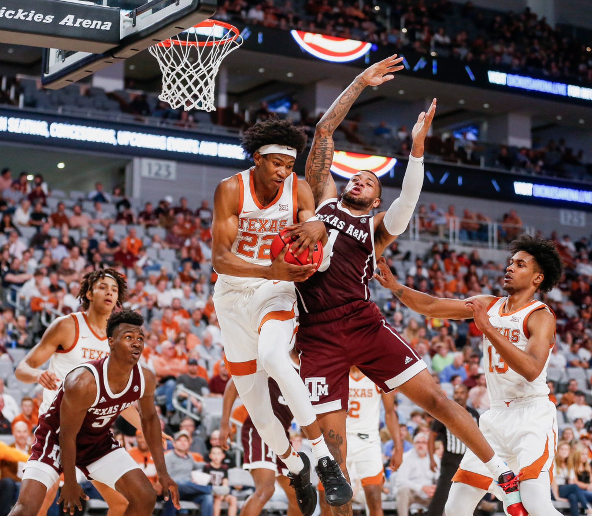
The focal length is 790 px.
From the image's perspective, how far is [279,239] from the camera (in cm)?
482

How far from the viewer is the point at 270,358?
15.6 feet

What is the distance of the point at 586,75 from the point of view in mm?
24922

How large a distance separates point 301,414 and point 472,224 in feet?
55.5

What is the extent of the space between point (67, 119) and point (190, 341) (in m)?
7.58

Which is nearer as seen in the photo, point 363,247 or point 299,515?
point 363,247

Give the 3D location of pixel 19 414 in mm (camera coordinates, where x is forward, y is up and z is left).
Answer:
(8828, -1746, 3083)

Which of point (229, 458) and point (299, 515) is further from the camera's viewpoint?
point (229, 458)

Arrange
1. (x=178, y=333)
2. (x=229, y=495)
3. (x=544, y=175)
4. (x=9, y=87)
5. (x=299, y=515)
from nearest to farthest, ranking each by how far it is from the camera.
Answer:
(x=299, y=515) < (x=229, y=495) < (x=178, y=333) < (x=9, y=87) < (x=544, y=175)

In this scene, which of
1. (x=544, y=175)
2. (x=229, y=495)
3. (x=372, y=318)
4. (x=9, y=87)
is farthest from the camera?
(x=544, y=175)

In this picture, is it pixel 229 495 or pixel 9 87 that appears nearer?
pixel 229 495

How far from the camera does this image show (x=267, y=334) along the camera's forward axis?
192 inches

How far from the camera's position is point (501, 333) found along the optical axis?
5520mm

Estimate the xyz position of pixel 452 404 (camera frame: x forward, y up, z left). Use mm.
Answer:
(4902, -907, -970)

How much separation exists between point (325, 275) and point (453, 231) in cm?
1590

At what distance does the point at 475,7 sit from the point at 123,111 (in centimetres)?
1433

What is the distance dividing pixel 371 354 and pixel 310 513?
1135 mm

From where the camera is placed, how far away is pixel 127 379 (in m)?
5.54

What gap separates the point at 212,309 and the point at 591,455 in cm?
629

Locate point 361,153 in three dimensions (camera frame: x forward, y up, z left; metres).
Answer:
(20.20, 2.67, -1.67)

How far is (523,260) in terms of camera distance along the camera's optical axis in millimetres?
5699

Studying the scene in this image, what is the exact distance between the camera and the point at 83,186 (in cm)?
2320

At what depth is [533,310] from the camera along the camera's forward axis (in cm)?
556
